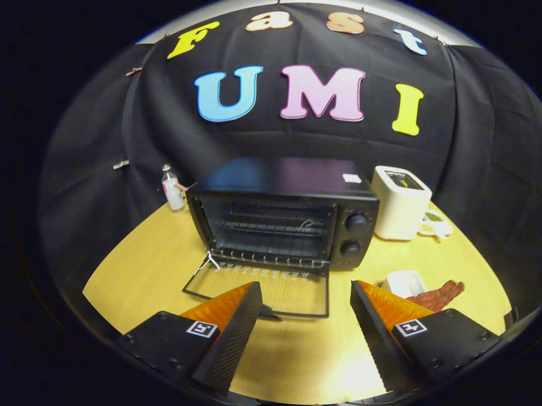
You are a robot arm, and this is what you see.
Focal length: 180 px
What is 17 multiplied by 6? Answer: 102
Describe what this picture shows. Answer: A wide-angle view from a gripper shows a black toaster oven with its door open on a wooden table, with a bottle and white containers nearby and colourful letters reading "Fast UMI" on a black curtain behind it.
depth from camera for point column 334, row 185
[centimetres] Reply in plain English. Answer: The depth is 28.1 cm.
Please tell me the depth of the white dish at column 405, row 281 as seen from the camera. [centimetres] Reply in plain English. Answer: Close to 23.8 cm.
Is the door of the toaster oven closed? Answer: No, it's open.
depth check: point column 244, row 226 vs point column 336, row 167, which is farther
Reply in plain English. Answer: Point column 244, row 226 lies farther out.
